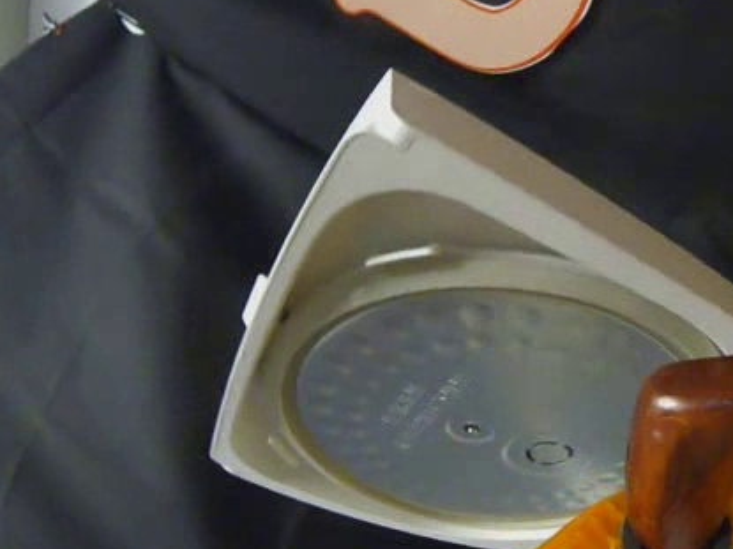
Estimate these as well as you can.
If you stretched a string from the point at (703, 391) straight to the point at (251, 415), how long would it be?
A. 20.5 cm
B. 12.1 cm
A.
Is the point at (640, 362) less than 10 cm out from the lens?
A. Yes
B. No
B.
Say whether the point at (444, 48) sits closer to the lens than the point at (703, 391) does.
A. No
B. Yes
A.
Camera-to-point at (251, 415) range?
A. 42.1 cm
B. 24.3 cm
B.
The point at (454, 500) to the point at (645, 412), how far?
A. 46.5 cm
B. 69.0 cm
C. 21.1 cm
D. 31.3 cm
C.
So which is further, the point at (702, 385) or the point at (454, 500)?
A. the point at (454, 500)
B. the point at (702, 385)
A.
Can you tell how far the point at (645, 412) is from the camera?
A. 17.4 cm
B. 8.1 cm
B.
